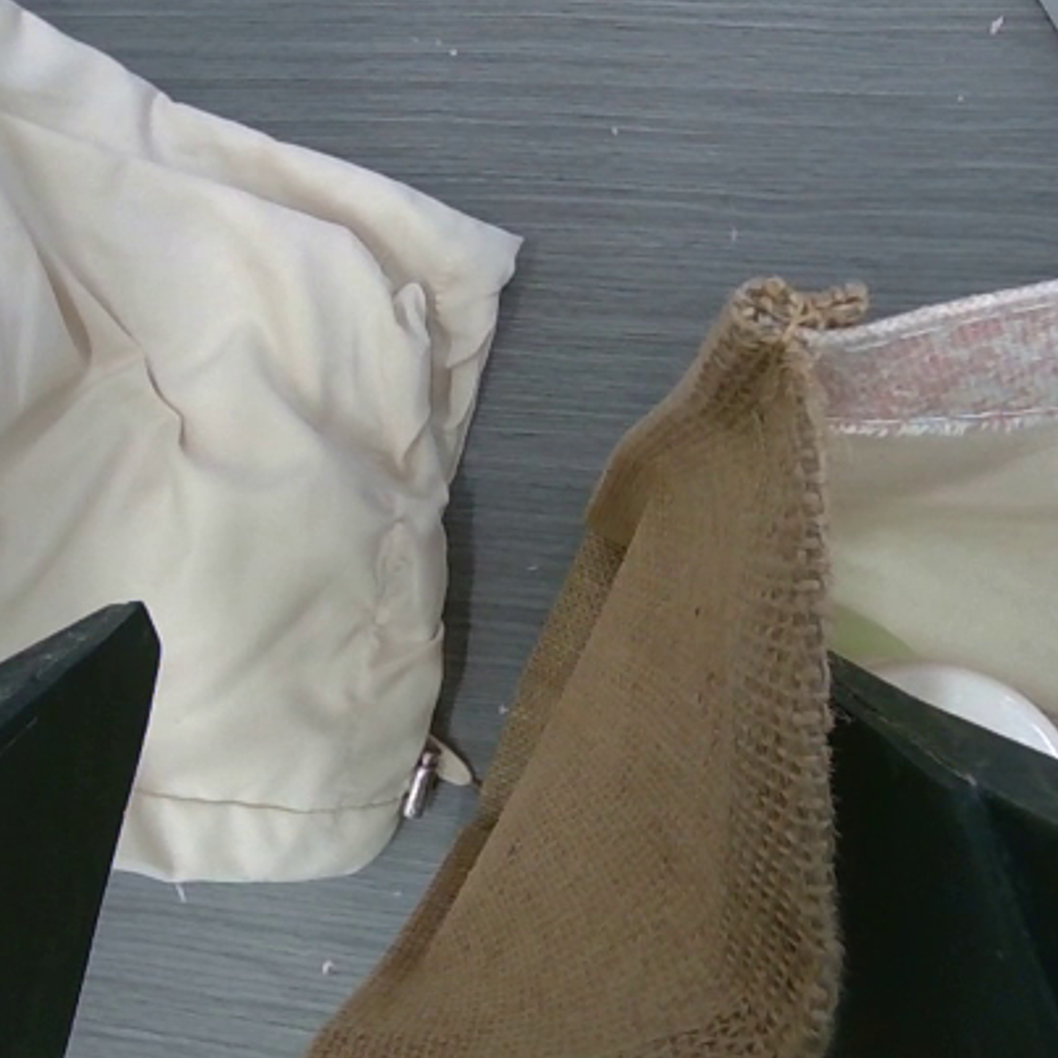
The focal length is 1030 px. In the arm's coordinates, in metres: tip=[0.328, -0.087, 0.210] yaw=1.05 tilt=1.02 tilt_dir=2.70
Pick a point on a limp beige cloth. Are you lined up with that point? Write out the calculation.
Limp beige cloth: at (11, 410)
Where the gripper would land if lowered straight down: (521, 650)
Offset right in the picture ≈ -0.137 m
Offset up in the picture ≈ 0.063 m
Picture right, in the arm's axes = (cos(yaw), sin(yaw)) = (cos(1.05), sin(1.05)) = (0.498, 0.867)
Picture up, in the arm's axes = (-sin(yaw), cos(yaw)) = (-0.867, 0.498)
Move = offset right × picture right + offset up × picture up = -0.137 × (0.498, 0.867) + 0.063 × (-0.867, 0.498) = (-0.123, -0.087) m
New position = tip + move = (0.328, -0.087) + (-0.123, -0.087) = (0.205, -0.174) m
Length of the move = √((-0.123)² + (-0.087)²) = 0.151 m
Lined up (within 0.02 m)? 0.151 ≥ 0.02, so no
